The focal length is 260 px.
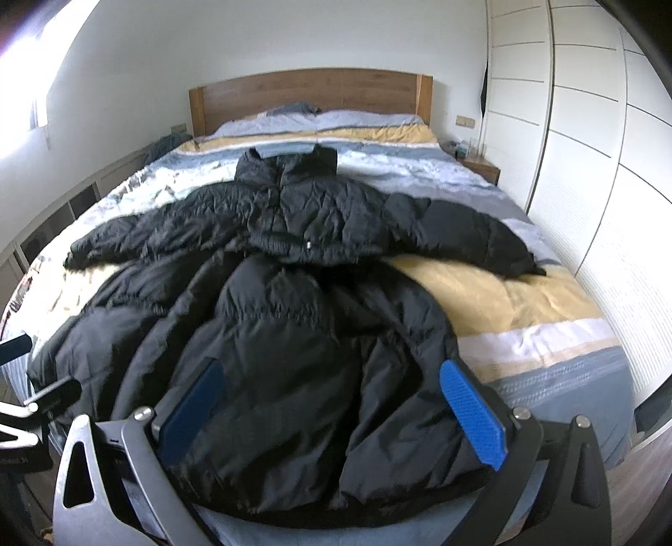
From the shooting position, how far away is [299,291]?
0.893ft

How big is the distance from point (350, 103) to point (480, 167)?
1044 millimetres

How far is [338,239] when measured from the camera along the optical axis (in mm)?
412

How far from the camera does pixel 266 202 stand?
541mm

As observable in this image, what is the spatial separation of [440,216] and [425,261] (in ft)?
0.349

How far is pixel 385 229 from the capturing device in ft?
1.353

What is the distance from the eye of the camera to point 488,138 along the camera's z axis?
155.2 centimetres

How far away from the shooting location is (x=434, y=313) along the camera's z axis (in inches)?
10.36

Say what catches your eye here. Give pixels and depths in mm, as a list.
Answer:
- nightstand [479, 167]: 1488 mm
- bed [524, 303]: 347 mm

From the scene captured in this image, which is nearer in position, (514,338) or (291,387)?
(291,387)

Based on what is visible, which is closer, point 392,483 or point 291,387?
point 392,483

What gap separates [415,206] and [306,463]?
471 millimetres

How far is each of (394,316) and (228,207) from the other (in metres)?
0.452

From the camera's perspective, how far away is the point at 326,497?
0.145 metres

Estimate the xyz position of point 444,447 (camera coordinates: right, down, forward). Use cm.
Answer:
(7.8, 11.6, 14.1)

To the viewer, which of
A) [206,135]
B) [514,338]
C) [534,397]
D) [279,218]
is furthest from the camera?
[206,135]

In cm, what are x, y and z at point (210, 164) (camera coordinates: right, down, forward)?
(-56.5, -54.4, 100.0)

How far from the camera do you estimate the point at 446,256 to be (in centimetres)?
42.0
